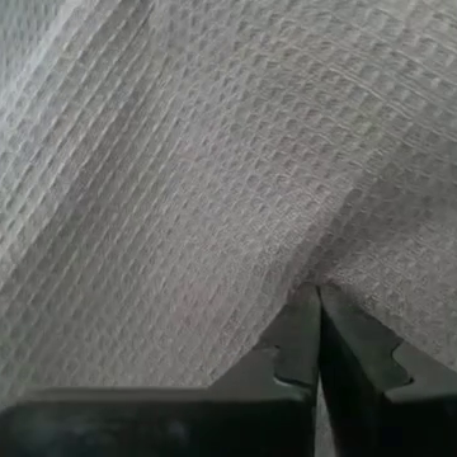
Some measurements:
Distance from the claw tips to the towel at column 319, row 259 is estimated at 12 mm.
